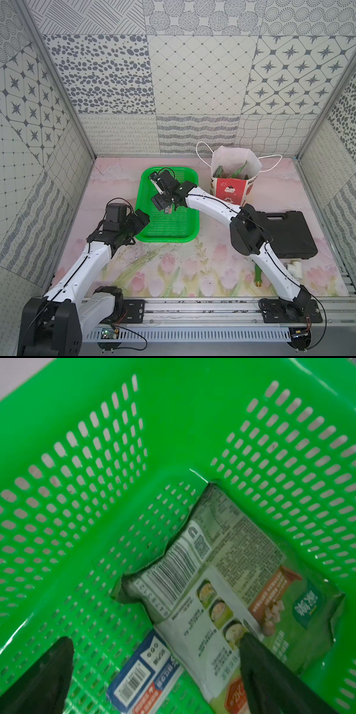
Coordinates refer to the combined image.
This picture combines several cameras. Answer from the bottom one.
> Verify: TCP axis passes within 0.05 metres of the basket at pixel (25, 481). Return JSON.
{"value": false}
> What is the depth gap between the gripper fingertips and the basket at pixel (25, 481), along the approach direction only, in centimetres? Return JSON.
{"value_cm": 3.8}
